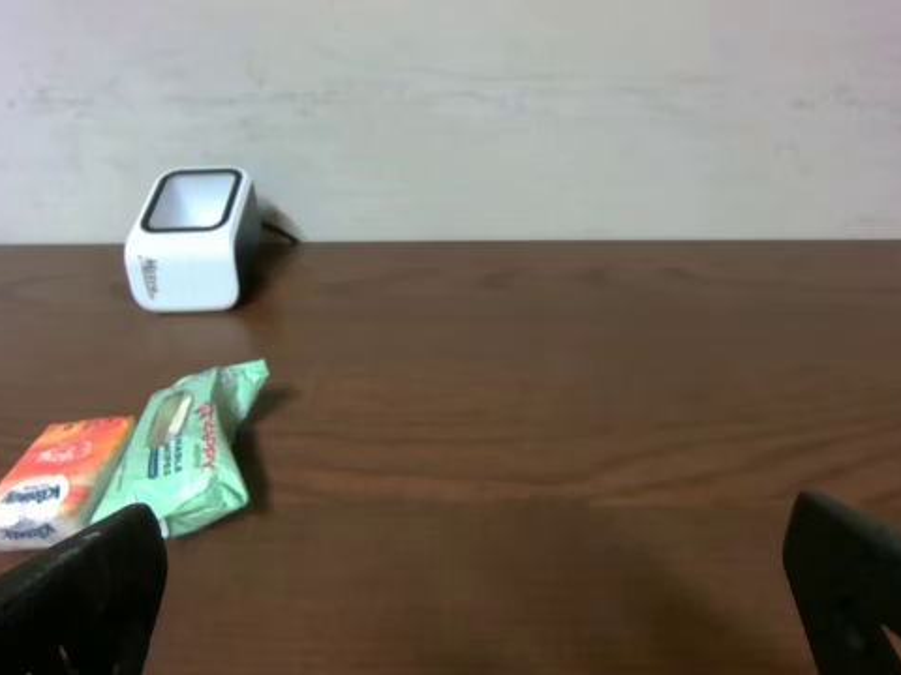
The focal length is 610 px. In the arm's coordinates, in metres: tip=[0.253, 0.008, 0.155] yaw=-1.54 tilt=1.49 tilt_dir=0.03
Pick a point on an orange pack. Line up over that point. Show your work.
Orange pack: pixel (47, 482)
Spot straight below the gripper: below the picture
Offset right in the picture: about -0.205 m
Offset up in the picture: about 0.152 m
Picture right, in the arm's axes = (cos(yaw), sin(yaw)) = (cos(-1.54), sin(-1.54)) = (0.031, -1.000)
Picture up, in the arm's axes = (-sin(yaw), cos(yaw)) = (1.000, 0.031)
Move = offset right * picture right + offset up * picture up = -0.205 * (0.031, -1.000) + 0.152 * (1.000, 0.031) = (0.146, 0.210) m
Goal = tip + move = (0.253, 0.008) + (0.146, 0.210) = (0.399, 0.218) m
Distance to move = sqrt(0.146^2 + 0.210^2) = 0.256 m
Lined up to begin with (within 0.02 m)? 0.256 >= 0.02, so no
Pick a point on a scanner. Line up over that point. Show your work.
Scanner: pixel (192, 239)
Spot straight below the gripper: below the picture
Offset right in the picture: about -0.213 m
Offset up in the picture: about 0.376 m
Picture right, in the arm's axes = (cos(yaw), sin(yaw)) = (cos(-1.54), sin(-1.54)) = (0.031, -1.000)
Picture up, in the arm's axes = (-sin(yaw), cos(yaw)) = (1.000, 0.031)
Move = offset right * picture right + offset up * picture up = -0.213 * (0.031, -1.000) + 0.376 * (1.000, 0.031) = (0.369, 0.225) m
Goal = tip + move = (0.253, 0.008) + (0.369, 0.225) = (0.622, 0.233) m
Distance to move = sqrt(0.369^2 + 0.225^2) = 0.432 m
Lined up to begin with (within 0.02 m)? 0.432 >= 0.02, so no
